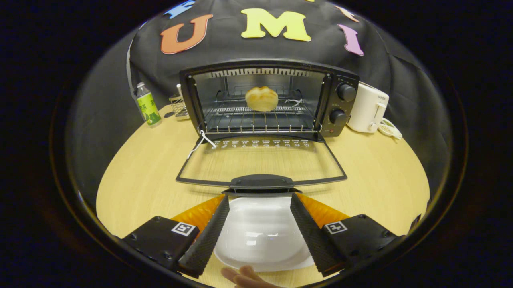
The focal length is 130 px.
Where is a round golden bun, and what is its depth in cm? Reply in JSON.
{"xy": [261, 98], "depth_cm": 22.7}
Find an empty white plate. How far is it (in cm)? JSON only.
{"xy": [260, 236], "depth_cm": 13.5}
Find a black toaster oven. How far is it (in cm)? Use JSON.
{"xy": [338, 100], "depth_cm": 19.5}
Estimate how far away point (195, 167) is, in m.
0.243
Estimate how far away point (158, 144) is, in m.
0.309
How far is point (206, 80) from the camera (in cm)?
21.9
